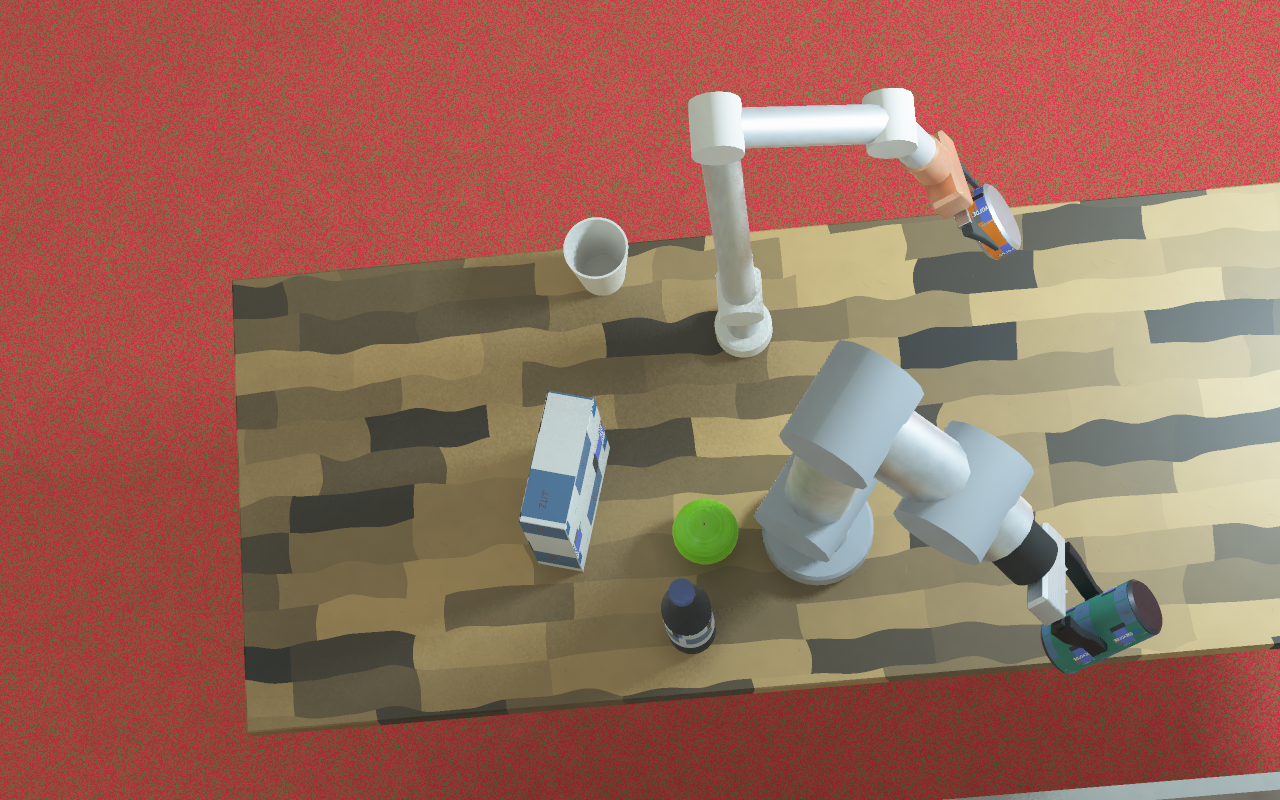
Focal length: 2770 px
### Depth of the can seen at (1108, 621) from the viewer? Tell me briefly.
The distance from the camera to the can seen at (1108, 621) is 302 cm.

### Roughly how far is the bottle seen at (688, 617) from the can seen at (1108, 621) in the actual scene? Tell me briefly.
The bottle seen at (688, 617) and the can seen at (1108, 621) are 52 cm apart.

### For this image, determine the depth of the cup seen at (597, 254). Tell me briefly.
The range from the camera to the cup seen at (597, 254) is 358 cm.

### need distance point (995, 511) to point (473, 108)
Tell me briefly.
From point (995, 511) to point (473, 108) it is 173 cm.

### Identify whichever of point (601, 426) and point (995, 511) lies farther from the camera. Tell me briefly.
Of point (601, 426) and point (995, 511), the one sitting further away is point (601, 426).

